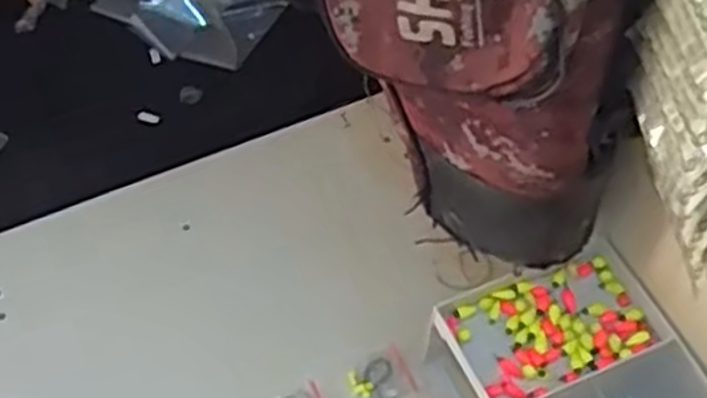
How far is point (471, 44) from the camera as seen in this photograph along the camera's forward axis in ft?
1.65

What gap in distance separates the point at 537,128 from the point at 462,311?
17.5 cm

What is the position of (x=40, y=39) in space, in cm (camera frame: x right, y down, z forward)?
(-31.4, -16.0, 88.1)

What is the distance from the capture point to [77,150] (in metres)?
0.81

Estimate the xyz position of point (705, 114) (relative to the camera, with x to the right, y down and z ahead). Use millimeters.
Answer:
(158, -39, 422)

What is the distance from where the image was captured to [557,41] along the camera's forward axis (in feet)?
1.54

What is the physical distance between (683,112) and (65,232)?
0.53 m

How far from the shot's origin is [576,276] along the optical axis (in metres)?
0.68

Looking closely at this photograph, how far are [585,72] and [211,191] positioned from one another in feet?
1.36

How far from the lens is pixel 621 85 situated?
1.746ft

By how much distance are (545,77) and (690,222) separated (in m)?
0.11

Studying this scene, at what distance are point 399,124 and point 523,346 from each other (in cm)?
17.7

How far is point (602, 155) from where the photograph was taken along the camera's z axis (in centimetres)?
58.2

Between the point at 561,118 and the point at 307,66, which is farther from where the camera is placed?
the point at 307,66

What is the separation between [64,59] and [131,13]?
80mm

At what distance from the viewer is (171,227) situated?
795mm

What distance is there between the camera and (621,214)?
670mm

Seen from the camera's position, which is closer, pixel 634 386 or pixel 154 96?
pixel 634 386

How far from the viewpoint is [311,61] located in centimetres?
86.9

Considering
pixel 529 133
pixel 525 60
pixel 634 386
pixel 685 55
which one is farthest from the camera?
pixel 634 386

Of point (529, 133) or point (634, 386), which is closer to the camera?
point (529, 133)

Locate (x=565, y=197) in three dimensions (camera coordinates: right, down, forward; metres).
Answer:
(0.136, -0.002, 0.596)

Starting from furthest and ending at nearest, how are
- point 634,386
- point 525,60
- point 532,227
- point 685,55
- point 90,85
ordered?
point 90,85, point 634,386, point 532,227, point 525,60, point 685,55
